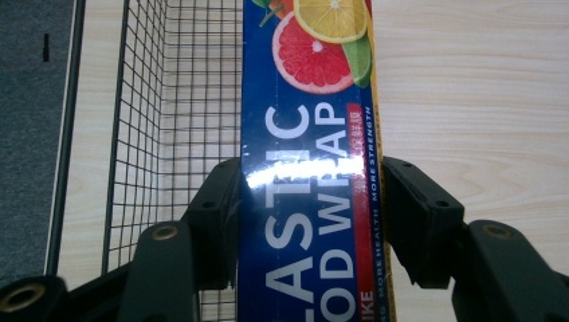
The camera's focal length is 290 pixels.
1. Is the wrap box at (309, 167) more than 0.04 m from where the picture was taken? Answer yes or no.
Yes.
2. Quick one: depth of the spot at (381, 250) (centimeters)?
7.5 cm.
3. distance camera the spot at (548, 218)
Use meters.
0.263 m.
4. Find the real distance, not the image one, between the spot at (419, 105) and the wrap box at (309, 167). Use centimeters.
23.4 cm.
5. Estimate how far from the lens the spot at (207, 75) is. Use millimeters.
263 mm.
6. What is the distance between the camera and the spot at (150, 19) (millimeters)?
262 mm.
